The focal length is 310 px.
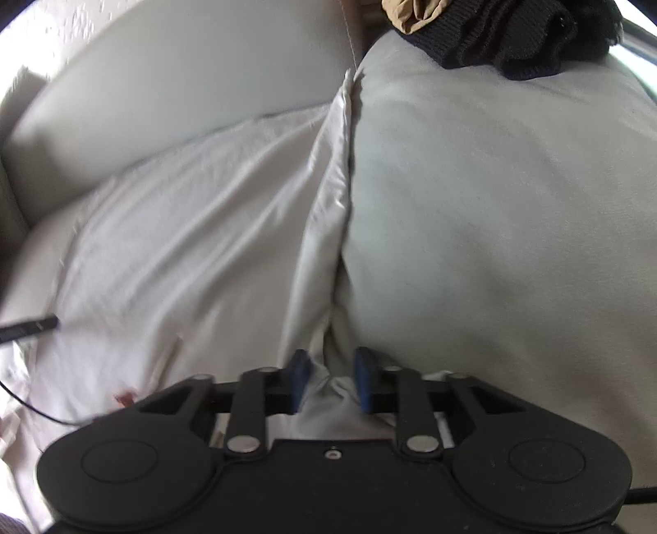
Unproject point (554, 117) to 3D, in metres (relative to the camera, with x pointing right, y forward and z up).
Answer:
(0.122, 0.119, 0.092)

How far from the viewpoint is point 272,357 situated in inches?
6.89

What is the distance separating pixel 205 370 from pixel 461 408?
6.26 inches

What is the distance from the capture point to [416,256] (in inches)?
5.67

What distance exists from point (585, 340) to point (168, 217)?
33.0 cm

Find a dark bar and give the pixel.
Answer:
(29, 326)

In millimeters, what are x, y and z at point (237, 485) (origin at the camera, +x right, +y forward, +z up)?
(-18, 45, -37)

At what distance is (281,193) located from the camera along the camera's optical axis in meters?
0.246

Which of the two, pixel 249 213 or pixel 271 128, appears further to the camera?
pixel 271 128

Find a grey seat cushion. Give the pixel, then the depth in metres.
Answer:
[492,205], 0.125 metres

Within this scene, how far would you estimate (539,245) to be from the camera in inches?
4.21

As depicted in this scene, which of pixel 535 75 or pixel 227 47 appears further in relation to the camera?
pixel 227 47

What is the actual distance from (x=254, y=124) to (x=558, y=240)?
0.325 meters

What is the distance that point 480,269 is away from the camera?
120 millimetres

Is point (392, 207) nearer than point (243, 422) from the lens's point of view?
No

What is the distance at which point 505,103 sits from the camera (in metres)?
0.139

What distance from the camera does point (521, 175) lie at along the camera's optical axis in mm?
120

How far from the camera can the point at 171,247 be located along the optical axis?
246mm

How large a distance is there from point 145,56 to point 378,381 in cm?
47.9
